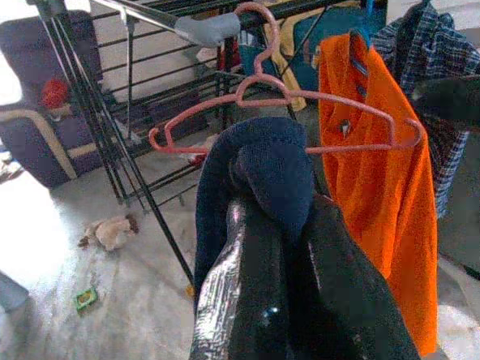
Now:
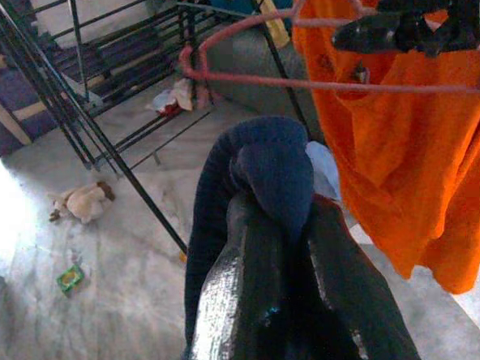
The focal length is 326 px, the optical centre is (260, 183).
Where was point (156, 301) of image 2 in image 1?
[159, 328]
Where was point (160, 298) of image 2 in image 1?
[164, 327]
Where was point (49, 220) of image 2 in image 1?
[78, 246]
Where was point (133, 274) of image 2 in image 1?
[142, 301]
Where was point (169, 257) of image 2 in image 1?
[178, 289]
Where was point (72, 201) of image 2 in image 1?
[101, 229]
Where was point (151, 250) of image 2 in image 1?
[162, 281]
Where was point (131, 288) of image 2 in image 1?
[138, 313]
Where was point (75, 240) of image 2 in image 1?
[96, 265]
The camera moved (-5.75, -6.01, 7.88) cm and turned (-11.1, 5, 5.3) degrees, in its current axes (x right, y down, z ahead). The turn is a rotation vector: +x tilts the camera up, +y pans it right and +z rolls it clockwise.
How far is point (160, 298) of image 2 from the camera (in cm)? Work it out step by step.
Match in image 1: (164, 327)
Lens distortion: small
With the camera's turn undone = (164, 327) rotated by (11.1, -5, -5.3) degrees = (150, 268)
Disparity in y = 268 - 298 = -30 px
Pixels from centre = 268 - 183 = 85 px
Depth = (focal length * move down - pixels from centre * move ahead) / disparity = (326 * (-6.01) - 85 * 7.88) / (-30) = (-1959.26 - 669.8) / (-30) = -2629.06 / (-30) = 87.6 cm
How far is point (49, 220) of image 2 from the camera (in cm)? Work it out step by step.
Match in image 1: (78, 246)
Lens distortion: small
With the camera's turn undone = (78, 246) rotated by (11.1, -5, -5.3) degrees = (48, 202)
Disparity in y = 202 - 220 = -18 px
Pixels from centre = 202 - 183 = 19 px
Depth = (focal length * move down - pixels from centre * move ahead) / disparity = (326 * (-6.01) - 19 * 7.88) / (-18) = (-1959.26 - 149.72) / (-18) = -2108.98 / (-18) = 117.2 cm
